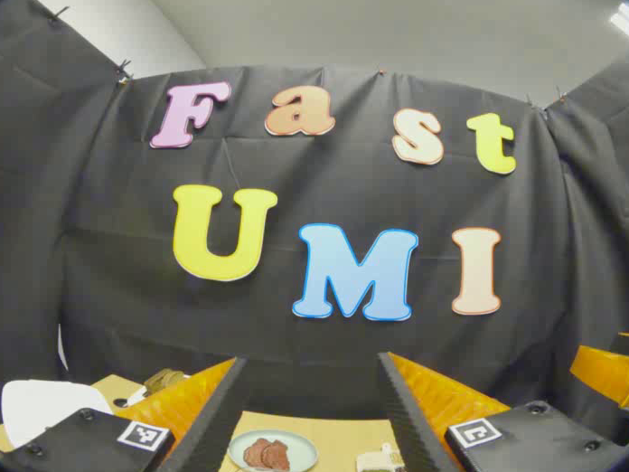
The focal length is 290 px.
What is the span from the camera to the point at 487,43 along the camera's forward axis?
1.553 metres

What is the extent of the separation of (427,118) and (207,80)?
0.919 m

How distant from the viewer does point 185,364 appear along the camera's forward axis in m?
0.826

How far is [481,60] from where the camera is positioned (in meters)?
1.768

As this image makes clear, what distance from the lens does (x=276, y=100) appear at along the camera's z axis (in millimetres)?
959

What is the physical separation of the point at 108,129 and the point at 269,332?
1.164 meters

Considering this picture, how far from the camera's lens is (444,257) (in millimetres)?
839

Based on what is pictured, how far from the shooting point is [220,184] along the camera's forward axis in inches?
36.39

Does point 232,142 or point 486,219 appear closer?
point 486,219

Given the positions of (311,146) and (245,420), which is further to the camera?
(311,146)

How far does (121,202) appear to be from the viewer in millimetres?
896

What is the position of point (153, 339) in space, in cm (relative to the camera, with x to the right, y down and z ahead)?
(-55.8, 41.1, 82.9)

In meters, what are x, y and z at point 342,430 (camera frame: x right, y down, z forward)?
(0.085, 0.655, 0.668)

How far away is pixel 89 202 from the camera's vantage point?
2.882 ft

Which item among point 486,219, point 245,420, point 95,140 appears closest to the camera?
point 245,420

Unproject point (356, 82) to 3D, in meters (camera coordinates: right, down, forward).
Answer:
(0.162, -0.657, 0.941)

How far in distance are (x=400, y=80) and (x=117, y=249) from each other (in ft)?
4.275

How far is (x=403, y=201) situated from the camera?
877 millimetres

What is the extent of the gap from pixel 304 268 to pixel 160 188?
0.603m

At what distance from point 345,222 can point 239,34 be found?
251.5 cm

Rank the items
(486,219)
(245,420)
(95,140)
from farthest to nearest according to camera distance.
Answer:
(95,140), (486,219), (245,420)

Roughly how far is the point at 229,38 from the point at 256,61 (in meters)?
0.415
